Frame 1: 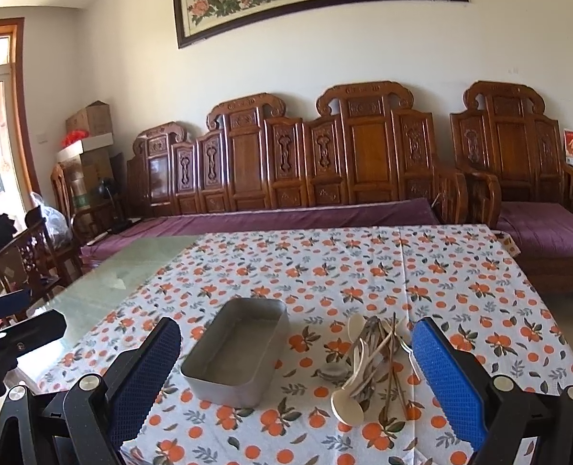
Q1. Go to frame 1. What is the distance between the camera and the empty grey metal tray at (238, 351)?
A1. Approx. 484 millimetres.

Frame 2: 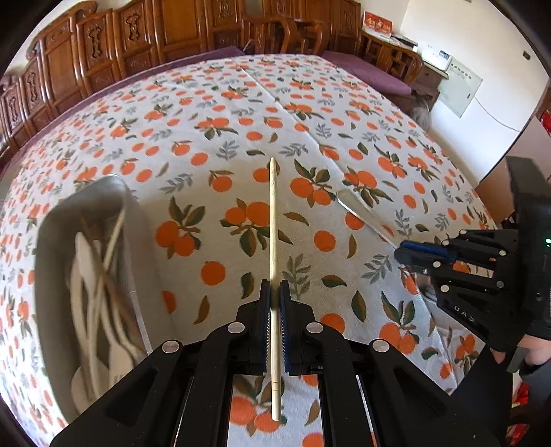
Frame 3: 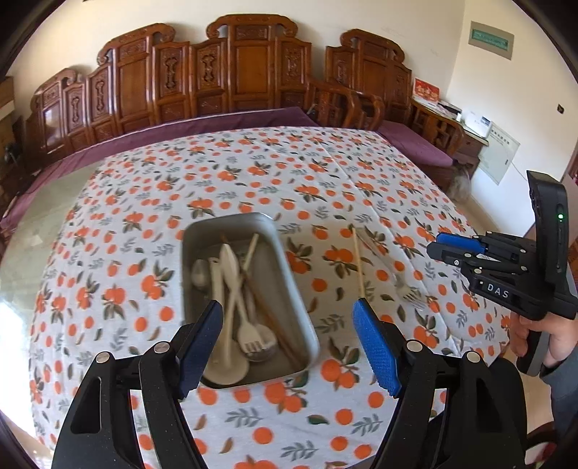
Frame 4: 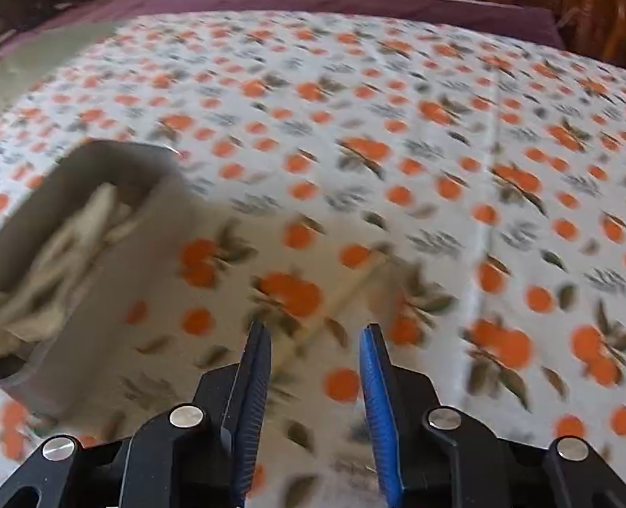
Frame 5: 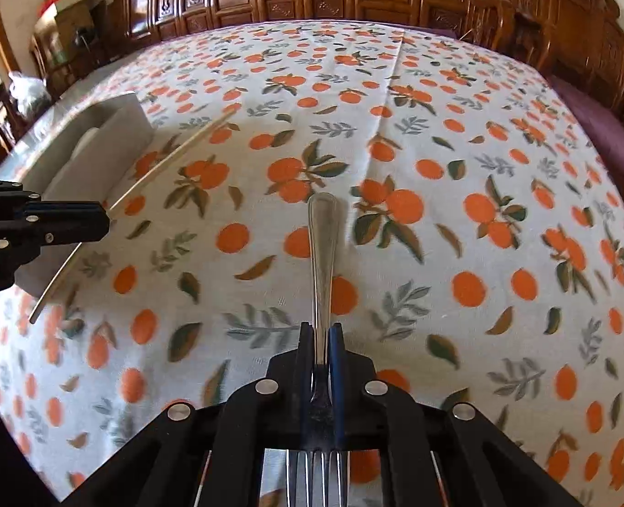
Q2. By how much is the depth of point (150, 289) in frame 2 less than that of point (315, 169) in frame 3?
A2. 361 millimetres.

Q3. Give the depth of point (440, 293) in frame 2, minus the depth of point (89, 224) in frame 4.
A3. -184 millimetres.

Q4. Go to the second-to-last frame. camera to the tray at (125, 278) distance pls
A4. Approx. 254 millimetres.

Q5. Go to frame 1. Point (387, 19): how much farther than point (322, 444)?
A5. Approx. 936 millimetres.

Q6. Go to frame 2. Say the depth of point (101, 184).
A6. Approx. 140 millimetres.

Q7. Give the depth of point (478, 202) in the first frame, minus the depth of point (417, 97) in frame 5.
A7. 749 millimetres.

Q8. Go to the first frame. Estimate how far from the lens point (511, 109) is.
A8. Approx. 1132 millimetres.

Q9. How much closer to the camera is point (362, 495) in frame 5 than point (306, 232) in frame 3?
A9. 270 millimetres.

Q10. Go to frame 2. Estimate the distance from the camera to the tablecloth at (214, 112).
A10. Approx. 274 millimetres.

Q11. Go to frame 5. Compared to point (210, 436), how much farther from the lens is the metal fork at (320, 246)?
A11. Approx. 91 millimetres.

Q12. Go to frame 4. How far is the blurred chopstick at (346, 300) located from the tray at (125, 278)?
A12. Approx. 143 millimetres.

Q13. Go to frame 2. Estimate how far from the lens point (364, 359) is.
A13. Approx. 64 millimetres.

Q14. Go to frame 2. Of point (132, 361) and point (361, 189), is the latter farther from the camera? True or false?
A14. True.

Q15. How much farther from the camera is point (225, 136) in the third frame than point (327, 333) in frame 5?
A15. 470 millimetres.

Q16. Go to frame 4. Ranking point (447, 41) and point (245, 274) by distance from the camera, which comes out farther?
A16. Point (447, 41).

